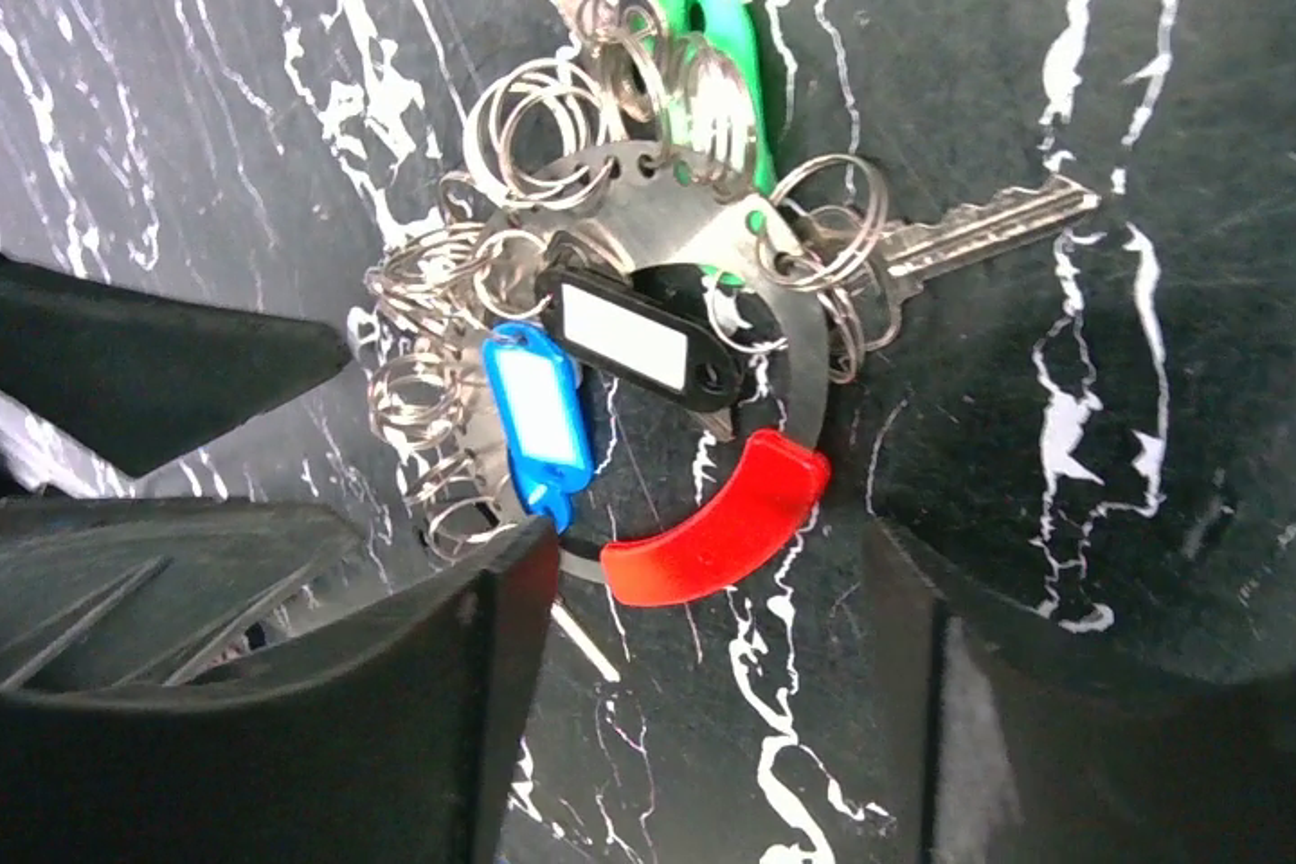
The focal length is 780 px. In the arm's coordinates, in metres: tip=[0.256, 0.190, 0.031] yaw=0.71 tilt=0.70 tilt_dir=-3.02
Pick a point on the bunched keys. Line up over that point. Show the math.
Bunched keys: at (990, 224)
Where the gripper would land: (742, 502)
Error right in the image ≈ 0.040 m
Error up in the image ≈ 0.060 m
Image right, in the arm's axes = (cos(yaw), sin(yaw)) = (cos(0.71), sin(0.71)) = (0.758, 0.652)
Image up, in the arm's axes = (-sin(yaw), cos(yaw)) = (-0.652, 0.758)
Move = error right × image right + error up × image up = 0.040 × (0.758, 0.652) + 0.060 × (-0.652, 0.758) = (-0.009, 0.072) m
New position = tip + move = (0.256, 0.190) + (-0.009, 0.072) = (0.247, 0.262) m
Distance to move = √((-0.009)² + 0.072²) = 0.073 m
Lined up before the move (within 0.02 m)? 0.073 ≥ 0.02, so no
